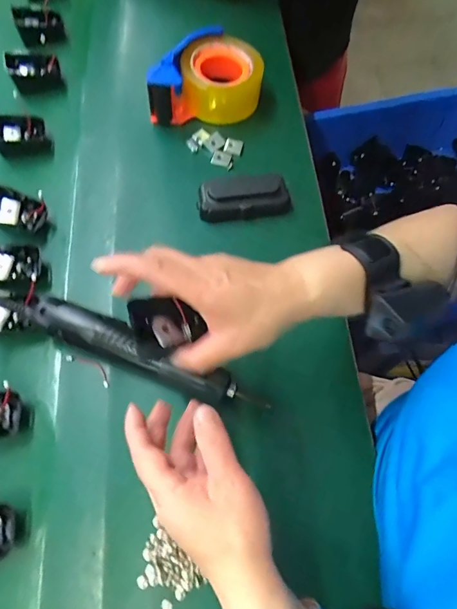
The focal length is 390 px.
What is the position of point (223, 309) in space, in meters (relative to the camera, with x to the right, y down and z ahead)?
(-0.004, 0.003, 0.257)

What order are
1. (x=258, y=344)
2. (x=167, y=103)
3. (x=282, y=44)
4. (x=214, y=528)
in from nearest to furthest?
(x=214, y=528)
(x=258, y=344)
(x=167, y=103)
(x=282, y=44)

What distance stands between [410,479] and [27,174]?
1.793 ft

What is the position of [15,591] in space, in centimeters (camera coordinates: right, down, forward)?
(-17.6, 23.7, 32.2)

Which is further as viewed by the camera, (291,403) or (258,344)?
(291,403)

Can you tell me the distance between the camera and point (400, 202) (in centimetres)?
79.1

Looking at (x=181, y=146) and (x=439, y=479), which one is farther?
(x=181, y=146)

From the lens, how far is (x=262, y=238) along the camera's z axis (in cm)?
48.6

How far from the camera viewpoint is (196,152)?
0.498 m

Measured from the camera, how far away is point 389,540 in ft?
0.950

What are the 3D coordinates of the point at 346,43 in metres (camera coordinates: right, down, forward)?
(0.275, -0.607, 0.909)

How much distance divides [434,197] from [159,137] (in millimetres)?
628

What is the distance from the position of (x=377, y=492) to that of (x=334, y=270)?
201mm

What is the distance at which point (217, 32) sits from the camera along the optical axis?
1.658ft

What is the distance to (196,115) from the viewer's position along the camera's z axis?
1.683 ft

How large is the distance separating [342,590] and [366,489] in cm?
8.0

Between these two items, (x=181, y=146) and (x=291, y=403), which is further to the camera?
(x=181, y=146)

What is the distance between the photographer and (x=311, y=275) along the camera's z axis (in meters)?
0.285

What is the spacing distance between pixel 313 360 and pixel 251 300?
134 millimetres

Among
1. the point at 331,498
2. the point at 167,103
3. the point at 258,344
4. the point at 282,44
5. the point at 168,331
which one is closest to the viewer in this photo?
the point at 258,344

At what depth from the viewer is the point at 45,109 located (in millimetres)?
562

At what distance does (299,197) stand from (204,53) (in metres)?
0.226

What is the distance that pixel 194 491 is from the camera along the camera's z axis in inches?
9.41
